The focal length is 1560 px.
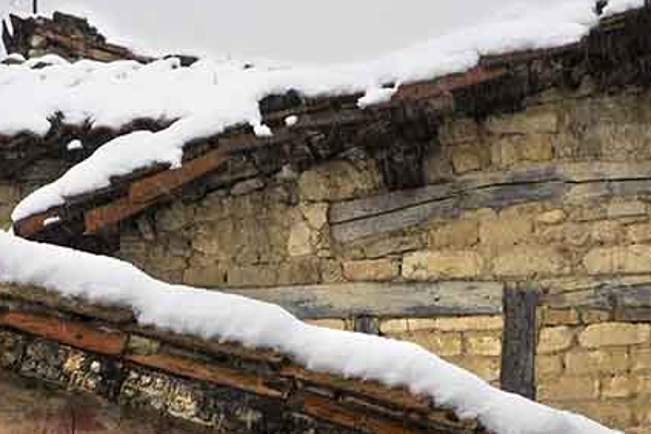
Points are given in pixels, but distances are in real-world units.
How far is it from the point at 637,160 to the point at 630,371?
1.06 meters

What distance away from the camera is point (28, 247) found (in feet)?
15.2

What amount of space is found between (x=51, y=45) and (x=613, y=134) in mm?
5428

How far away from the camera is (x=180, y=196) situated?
8.72m

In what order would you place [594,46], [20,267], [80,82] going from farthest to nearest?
[80,82] > [594,46] > [20,267]

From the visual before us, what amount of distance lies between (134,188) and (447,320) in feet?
6.04

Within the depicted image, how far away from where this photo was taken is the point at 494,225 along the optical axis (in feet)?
26.7

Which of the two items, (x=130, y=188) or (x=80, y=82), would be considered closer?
(x=130, y=188)

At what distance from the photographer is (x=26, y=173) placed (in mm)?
9894

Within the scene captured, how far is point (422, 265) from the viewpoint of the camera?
8280mm

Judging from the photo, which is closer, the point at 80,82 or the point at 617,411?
the point at 617,411

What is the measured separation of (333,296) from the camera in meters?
8.46

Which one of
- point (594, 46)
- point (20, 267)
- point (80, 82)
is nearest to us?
point (20, 267)

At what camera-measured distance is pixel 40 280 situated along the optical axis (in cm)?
452

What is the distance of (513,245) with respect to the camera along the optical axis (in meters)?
8.08

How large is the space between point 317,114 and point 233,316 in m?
3.76

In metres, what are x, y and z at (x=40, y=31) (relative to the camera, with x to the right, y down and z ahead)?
(-2.17, -1.42, 11.93)

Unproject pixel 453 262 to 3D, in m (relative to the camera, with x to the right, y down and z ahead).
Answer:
(0.67, 0.24, 8.20)

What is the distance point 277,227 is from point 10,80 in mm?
2867

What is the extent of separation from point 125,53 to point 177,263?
3.58 meters

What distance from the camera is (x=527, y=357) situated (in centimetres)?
790

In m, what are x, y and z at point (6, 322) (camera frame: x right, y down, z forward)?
(-0.92, 0.30, 4.53)
